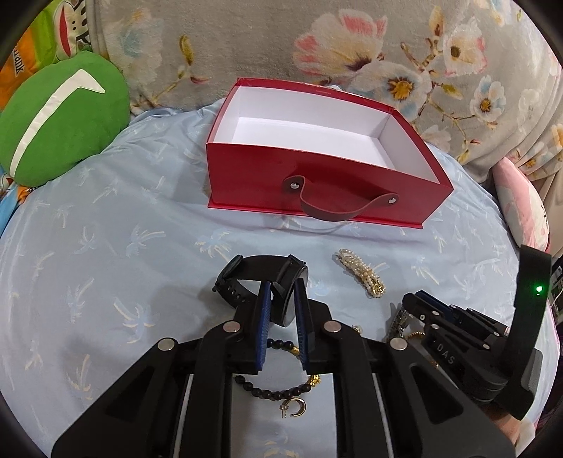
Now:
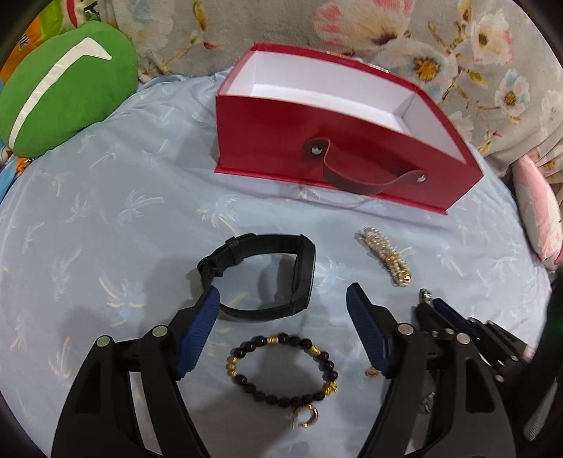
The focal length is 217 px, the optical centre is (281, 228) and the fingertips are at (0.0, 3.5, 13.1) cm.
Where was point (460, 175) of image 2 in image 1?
[431, 193]
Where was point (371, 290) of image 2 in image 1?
[348, 303]
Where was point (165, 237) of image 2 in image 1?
[170, 267]
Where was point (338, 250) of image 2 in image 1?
[317, 271]
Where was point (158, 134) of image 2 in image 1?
[154, 170]
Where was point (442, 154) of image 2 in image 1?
[410, 177]
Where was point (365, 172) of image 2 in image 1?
[339, 200]
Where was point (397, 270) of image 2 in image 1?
[371, 284]
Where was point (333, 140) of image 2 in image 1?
[308, 177]
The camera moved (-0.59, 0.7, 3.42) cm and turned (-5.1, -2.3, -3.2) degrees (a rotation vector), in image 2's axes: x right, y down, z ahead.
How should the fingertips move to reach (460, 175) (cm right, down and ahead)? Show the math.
Match in image 1: (431, 193)
Lens distortion: too large to triangulate
Depth by eye ≈ 19.0 cm
Right of the camera ≈ 21.6 cm
Down from the camera ≈ -6.4 cm
From the fingertips = (right, down, depth) - fingertips = (21.6, -6.4, 19.0) - (0.0, 3.5, 13.1) = (21.6, -9.9, 5.9) cm
Between the fingers? no
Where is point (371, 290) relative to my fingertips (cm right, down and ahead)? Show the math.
Match in image 1: (348, 303)
Lens distortion: too large to triangulate
Depth by eye ≈ 16.8 cm
Right of the camera ≈ 7.7 cm
Down from the camera ≈ 5.3 cm
From the fingertips = (right, down, depth) - fingertips = (7.7, 5.3, 16.8) - (0.0, 3.5, 13.1) = (7.7, 1.8, 3.7) cm
Between the fingers? no
